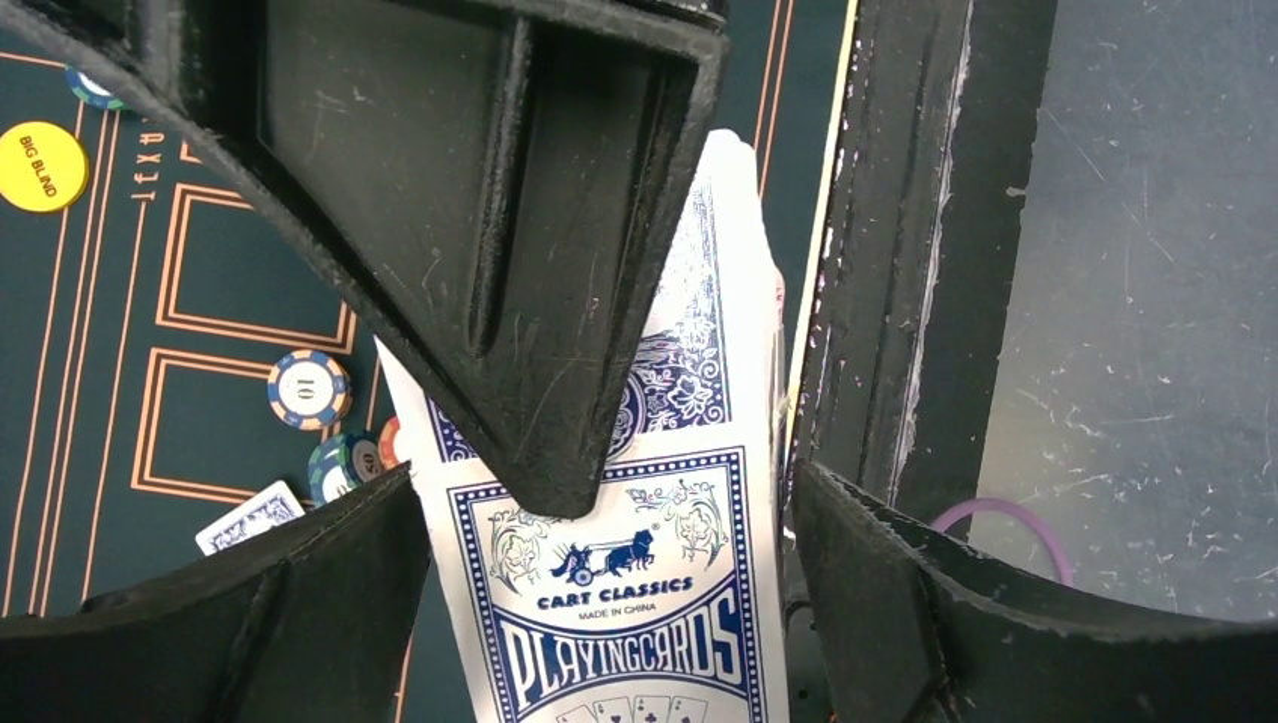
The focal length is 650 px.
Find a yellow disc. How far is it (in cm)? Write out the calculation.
Position in the image: (41, 167)
Edges: (44, 121), (44, 213)
Span in pixels = 213 − 121 = 92 px
True span ≈ 4.9 cm
Depth = focal length × true span / span in pixels = 650 × 4.9 / 92 = 34.6 cm
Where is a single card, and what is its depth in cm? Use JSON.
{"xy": [249, 517], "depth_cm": 35.2}
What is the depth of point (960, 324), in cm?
37.2
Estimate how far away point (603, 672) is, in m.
0.122
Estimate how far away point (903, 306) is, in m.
0.371
